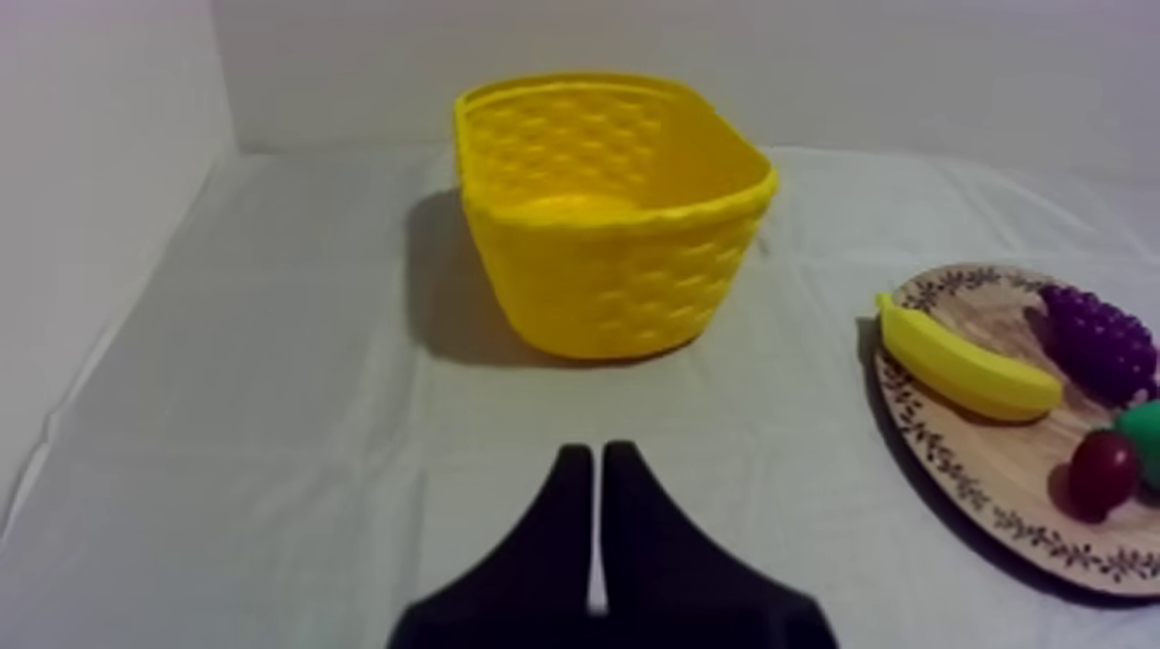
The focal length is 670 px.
Q1. Determine the physical width of the yellow basket. Answer in m.
A1. 0.171 m

Q2. I want to know how far the yellow basket located at (618, 185) is from the round wooden board located at (996, 463). Answer in m.
A2. 0.376 m

Q3. Estimate the camera's range to the glossy small red fruit. Answer in m.
A3. 0.300 m

